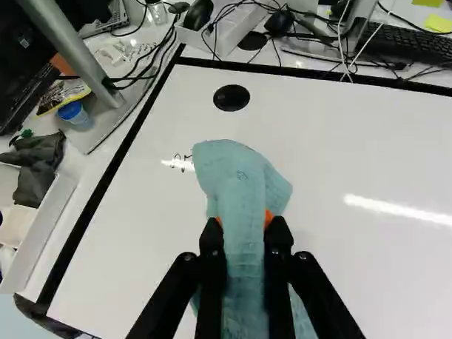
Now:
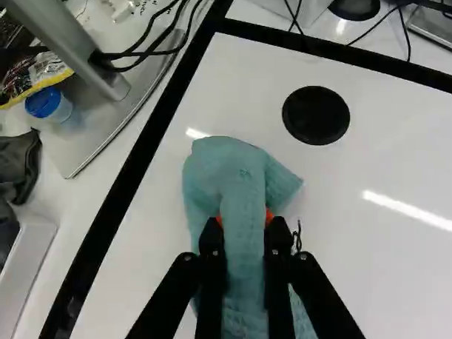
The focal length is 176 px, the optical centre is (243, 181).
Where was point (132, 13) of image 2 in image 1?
[124, 60]
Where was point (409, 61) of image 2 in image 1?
[281, 65]
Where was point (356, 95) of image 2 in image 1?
[252, 86]
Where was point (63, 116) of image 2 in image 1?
[81, 120]
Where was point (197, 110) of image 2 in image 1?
[164, 103]
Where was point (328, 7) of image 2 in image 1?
[237, 45]
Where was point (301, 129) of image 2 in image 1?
[223, 105]
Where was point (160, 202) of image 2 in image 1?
[144, 149]
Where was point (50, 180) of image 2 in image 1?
[72, 158]
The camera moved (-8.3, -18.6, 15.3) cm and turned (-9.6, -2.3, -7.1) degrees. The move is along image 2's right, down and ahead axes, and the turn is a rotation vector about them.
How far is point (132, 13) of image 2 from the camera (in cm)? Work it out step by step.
Match in image 1: (124, 60)
Lens distortion: too large to triangulate
Estimated depth: about 36.3 cm
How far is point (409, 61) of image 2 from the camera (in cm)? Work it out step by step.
Match in image 1: (281, 65)
Lens distortion: too large to triangulate
Estimated depth: about 24.6 cm
